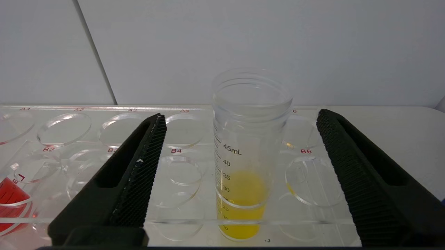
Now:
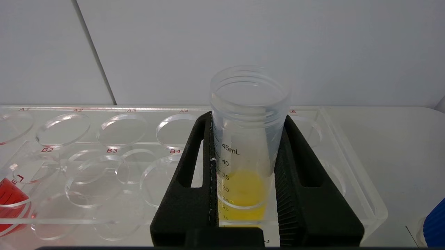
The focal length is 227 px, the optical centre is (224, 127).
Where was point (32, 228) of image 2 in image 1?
[34, 227]
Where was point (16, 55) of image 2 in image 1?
[17, 54]
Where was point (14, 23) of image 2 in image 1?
[15, 23]
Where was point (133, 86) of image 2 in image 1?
[134, 85]
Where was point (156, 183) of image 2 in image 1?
[158, 182]
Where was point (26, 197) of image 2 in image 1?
[27, 196]
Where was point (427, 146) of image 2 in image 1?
[428, 145]
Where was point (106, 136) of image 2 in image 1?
[107, 136]
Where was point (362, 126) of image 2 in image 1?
[363, 126]
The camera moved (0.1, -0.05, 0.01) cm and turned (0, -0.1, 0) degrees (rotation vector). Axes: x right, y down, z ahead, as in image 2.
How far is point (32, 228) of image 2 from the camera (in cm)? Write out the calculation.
Same point in image 1: (34, 227)
Lens distortion: small
Without the rotation = (34, 227) rotated by (0, 0.1, 0) degrees = (35, 227)
Disparity in x = 35 - 32 = 3 px, too small to triangulate
Estimated depth ≈ 15.7 cm
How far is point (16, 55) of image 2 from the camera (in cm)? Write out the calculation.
Same point in image 1: (17, 54)
Lens distortion: small
Without the rotation = (17, 54) rotated by (0, 0.1, 0) degrees = (18, 54)
Disparity in x = 18 - 16 = 2 px, too small to triangulate
Estimated depth ≈ 23.4 cm
